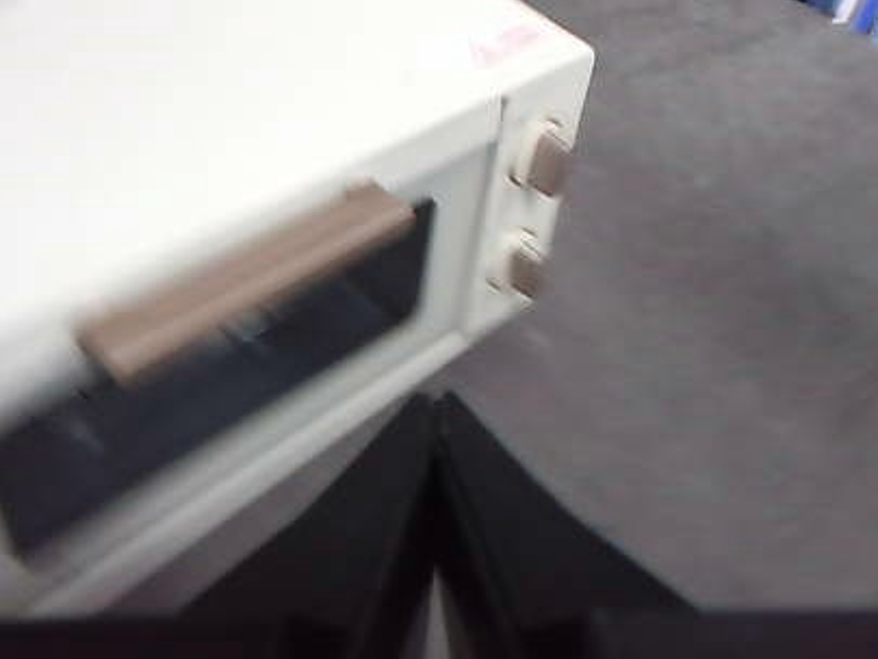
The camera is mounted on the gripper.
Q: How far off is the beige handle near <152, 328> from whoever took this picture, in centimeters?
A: The camera is 33.8 centimeters from the beige handle near <152, 328>.
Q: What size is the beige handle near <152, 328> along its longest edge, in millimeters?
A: I'd say 133 millimeters.
